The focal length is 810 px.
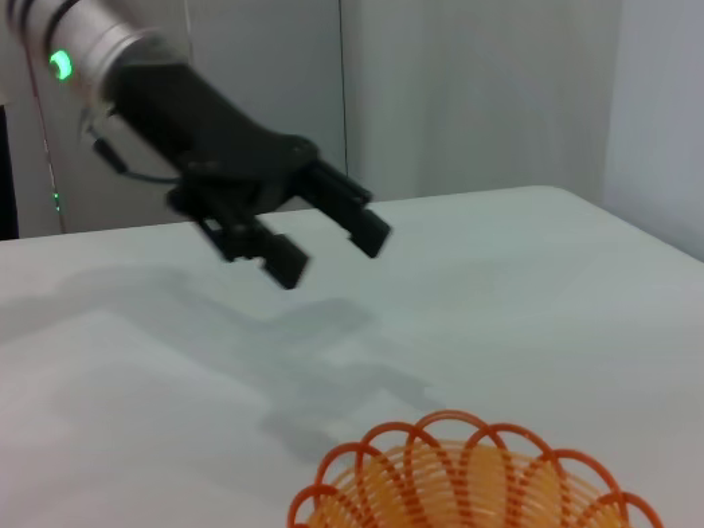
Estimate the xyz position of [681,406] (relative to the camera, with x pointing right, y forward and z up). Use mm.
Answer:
(203, 494, -88)

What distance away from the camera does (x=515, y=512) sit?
1.086 ft

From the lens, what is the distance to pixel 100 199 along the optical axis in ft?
7.418

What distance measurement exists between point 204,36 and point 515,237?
1.490 metres

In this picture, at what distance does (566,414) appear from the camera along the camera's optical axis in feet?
1.592

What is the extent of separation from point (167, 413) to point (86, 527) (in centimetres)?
10.0

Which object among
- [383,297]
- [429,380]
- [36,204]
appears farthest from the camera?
[36,204]

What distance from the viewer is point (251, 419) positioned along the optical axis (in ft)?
1.585

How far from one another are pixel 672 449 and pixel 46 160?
2056mm

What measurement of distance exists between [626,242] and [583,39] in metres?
0.379

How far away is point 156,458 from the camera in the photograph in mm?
449

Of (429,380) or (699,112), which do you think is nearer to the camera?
(429,380)

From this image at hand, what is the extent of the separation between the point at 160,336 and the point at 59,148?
69.78 inches

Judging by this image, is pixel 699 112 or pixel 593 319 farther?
pixel 699 112

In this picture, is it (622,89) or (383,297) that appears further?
(622,89)

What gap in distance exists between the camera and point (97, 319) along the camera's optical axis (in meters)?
0.606

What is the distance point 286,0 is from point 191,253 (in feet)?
4.794

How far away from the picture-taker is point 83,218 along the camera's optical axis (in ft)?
7.530

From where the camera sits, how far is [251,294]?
0.643 meters

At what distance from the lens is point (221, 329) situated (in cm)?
58.9

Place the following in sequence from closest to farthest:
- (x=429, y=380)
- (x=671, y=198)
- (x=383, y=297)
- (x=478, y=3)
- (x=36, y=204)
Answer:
(x=429, y=380) < (x=383, y=297) < (x=671, y=198) < (x=478, y=3) < (x=36, y=204)

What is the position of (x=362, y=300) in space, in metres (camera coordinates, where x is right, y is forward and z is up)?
(0.008, 0.635, -0.028)

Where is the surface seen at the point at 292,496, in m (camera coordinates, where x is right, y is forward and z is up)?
(-0.031, 0.418, -0.119)
